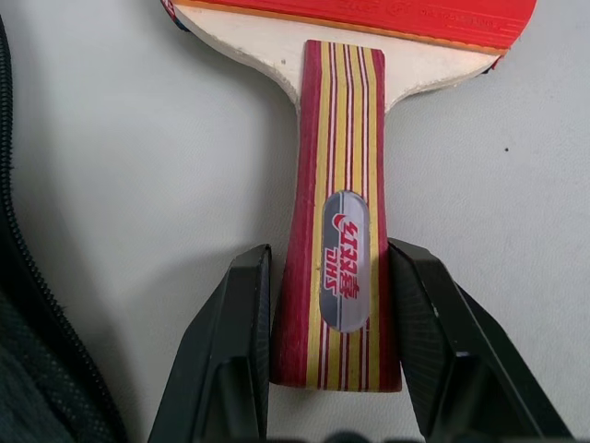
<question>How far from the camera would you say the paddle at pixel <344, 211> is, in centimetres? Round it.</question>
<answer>9 centimetres</answer>
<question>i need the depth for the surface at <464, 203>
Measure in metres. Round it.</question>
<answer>0.12 metres</answer>
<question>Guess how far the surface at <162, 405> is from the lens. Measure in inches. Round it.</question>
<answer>2 inches</answer>
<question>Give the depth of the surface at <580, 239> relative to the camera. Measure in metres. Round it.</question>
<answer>0.12 metres</answer>
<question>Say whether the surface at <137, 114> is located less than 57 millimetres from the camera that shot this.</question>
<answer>no</answer>
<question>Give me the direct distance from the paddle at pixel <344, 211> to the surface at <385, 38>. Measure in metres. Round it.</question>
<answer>0.07 metres</answer>
